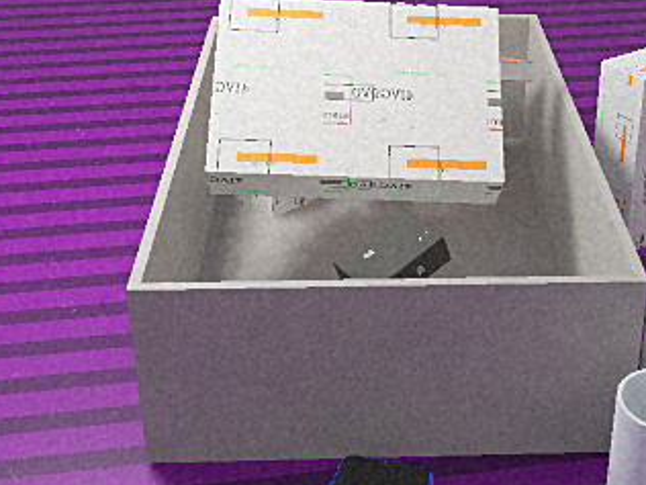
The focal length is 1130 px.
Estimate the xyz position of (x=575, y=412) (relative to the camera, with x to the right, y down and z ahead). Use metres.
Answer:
(0.208, 0.140, 0.932)

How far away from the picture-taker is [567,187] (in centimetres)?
114.8

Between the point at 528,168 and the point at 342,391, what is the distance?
556mm

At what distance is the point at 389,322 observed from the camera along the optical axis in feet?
2.914

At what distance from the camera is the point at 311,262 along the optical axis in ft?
3.979

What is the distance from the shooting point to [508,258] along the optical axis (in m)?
1.208

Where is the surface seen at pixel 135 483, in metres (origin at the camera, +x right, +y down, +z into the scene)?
(-0.149, 0.193, 0.945)

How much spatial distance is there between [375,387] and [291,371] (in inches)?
2.71

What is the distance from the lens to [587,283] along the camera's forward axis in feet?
2.842

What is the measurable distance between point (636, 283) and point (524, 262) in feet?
1.102

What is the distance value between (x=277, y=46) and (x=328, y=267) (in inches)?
9.59

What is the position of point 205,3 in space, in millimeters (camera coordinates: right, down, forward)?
(-201, -409, 1932)

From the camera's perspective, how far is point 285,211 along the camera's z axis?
1.303 meters

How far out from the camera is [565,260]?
3.840 ft

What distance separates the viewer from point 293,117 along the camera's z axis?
3.551 ft

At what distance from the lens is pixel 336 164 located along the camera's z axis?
3.495 ft
